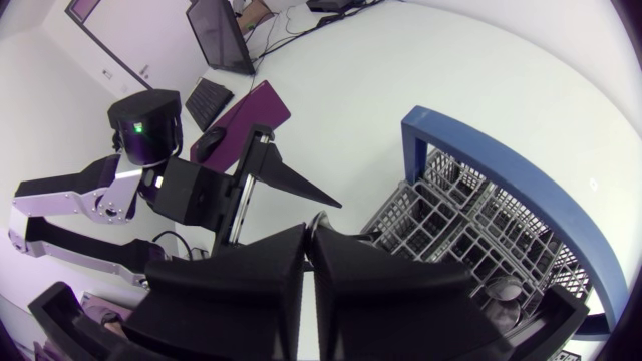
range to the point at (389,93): 0.41 m
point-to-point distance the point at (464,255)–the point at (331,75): 0.49 m
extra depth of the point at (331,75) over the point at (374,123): 0.13 m
